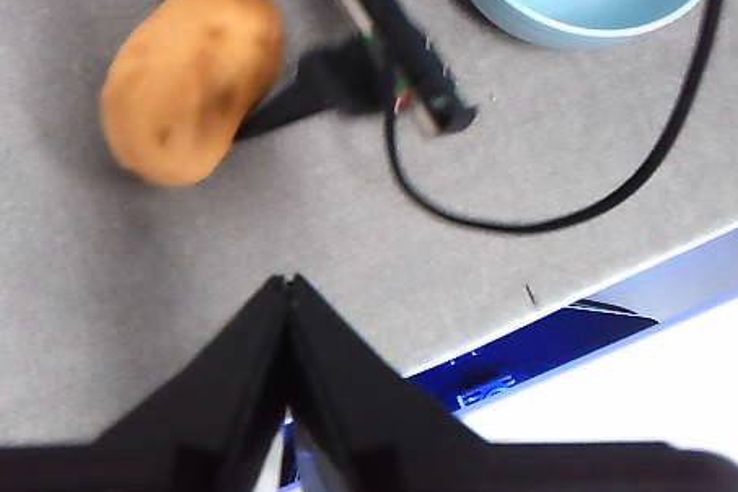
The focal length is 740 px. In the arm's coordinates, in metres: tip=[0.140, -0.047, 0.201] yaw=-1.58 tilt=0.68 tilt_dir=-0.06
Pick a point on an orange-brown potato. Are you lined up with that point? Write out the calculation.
Orange-brown potato: at (199, 61)
Going straight down, the gripper lands at: (274, 368)
Error right in the image ≈ -0.029 m
Error up in the image ≈ 0.112 m
Image right, in the arm's axes = (cos(yaw), sin(yaw)) = (cos(-1.58), sin(-1.58)) = (-0.009, -1.000)
Image up, in the arm's axes = (-sin(yaw), cos(yaw)) = (1.000, -0.009)
Move = error right * image right + error up * image up = -0.029 * (-0.009, -1.000) + 0.112 * (1.000, -0.009) = (0.112, 0.028) m
New position = tip + move = (0.140, -0.047) + (0.112, 0.028) = (0.252, -0.019) m
Length of the move = sqrt(0.112^2 + 0.028^2) = 0.115 m
Lined up (within 0.02 m)? 0.115 >= 0.02, so no
